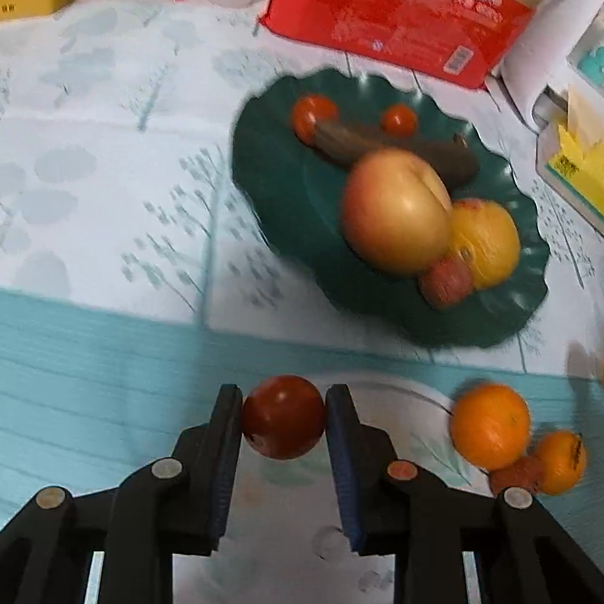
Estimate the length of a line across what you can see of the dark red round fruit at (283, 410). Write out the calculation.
True size ≈ 2.7 cm
Edge pixels: (283, 374), (283, 460)
Size in pixels = 460 − 374 = 86 px
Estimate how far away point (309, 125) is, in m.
0.235
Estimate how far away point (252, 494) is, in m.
0.154
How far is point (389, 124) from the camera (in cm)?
26.6
